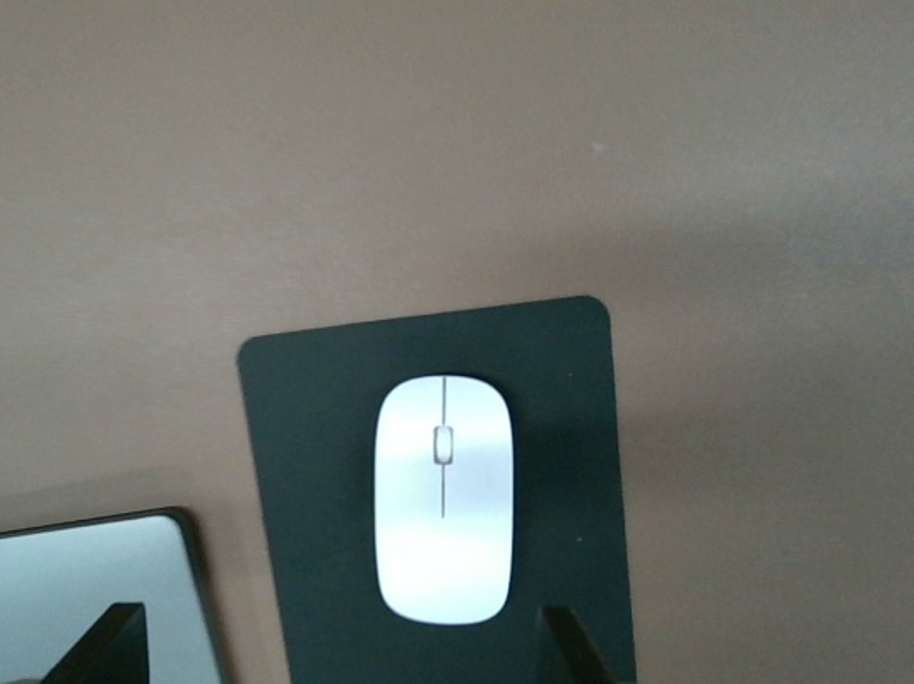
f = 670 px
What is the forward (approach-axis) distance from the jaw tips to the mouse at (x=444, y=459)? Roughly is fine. Roughly 5 inches
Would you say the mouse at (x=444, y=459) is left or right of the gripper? Right
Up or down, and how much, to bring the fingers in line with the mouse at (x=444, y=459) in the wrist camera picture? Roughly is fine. Up by 1 inch
